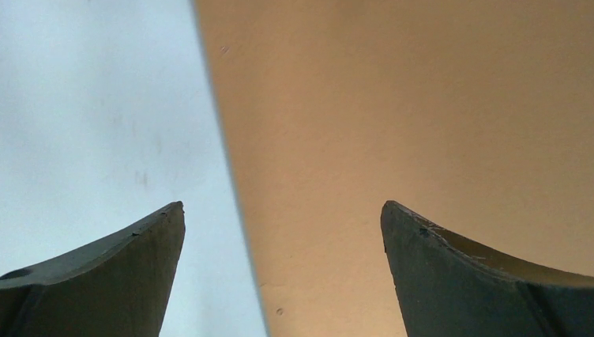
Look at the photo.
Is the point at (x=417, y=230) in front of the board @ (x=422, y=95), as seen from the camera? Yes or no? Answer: yes
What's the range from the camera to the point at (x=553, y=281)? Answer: 6.4 cm
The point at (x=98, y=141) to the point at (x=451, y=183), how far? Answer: 26.0 cm
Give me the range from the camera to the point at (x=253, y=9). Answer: 22.8 cm
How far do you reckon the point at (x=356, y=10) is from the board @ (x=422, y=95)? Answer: 7.4 cm
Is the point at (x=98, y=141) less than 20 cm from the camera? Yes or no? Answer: no
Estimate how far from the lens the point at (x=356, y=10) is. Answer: 23.1 cm
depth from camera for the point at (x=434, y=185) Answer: 25.4 cm
